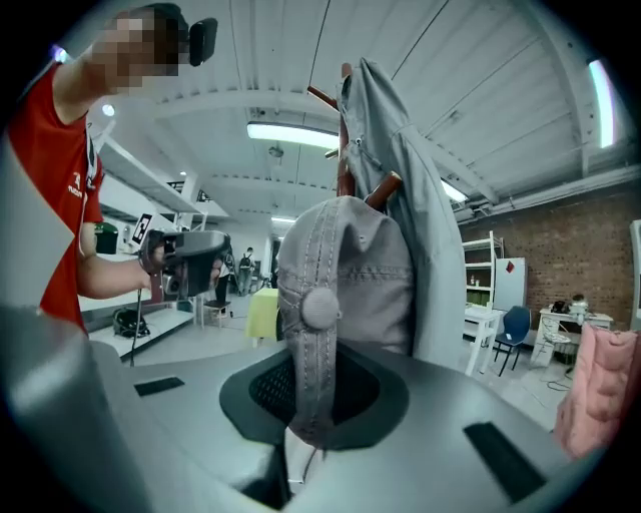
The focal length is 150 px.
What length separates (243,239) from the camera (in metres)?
4.349

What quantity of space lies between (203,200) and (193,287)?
5267mm

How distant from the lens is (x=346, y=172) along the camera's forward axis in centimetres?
20.0

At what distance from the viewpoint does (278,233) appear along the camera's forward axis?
465.9cm

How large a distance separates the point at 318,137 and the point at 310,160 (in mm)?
858

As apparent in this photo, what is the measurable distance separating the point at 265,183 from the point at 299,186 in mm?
719

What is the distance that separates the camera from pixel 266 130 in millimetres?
1282

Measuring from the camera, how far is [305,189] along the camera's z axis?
3073 mm

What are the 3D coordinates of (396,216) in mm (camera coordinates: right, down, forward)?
(73, -40, 137)

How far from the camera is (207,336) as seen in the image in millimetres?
1679

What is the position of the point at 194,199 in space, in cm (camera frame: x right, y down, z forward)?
(-219.6, -99.4, 208.1)

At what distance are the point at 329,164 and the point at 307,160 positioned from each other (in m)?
0.349

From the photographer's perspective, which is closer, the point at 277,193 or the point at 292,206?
the point at 277,193

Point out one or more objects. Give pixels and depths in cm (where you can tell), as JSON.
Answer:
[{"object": "grey cap", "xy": [341, 282]}, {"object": "coat rack", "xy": [345, 170], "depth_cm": 20.0}, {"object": "grey garment", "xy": [425, 230]}, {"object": "brown peg", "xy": [385, 186], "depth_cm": 14.2}]

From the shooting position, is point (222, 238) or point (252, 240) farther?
point (252, 240)

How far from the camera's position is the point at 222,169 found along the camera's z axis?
2350mm

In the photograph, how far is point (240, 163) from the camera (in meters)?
2.243

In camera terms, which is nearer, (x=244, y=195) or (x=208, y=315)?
(x=208, y=315)
